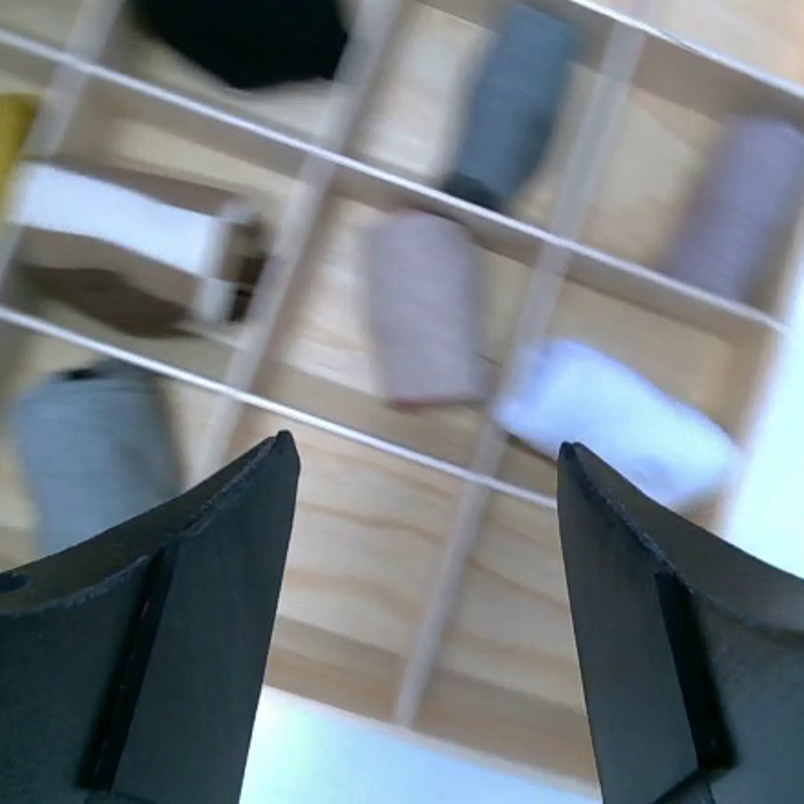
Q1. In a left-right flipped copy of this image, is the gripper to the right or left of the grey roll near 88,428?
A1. Left

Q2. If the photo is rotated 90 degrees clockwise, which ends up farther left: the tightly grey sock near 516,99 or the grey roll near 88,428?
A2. The grey roll

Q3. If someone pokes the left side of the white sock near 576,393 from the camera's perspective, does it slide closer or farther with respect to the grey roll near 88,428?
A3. Farther

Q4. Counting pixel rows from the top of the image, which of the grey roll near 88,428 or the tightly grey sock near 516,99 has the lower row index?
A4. The tightly grey sock

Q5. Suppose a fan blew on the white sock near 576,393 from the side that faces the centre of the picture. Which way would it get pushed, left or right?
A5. Right

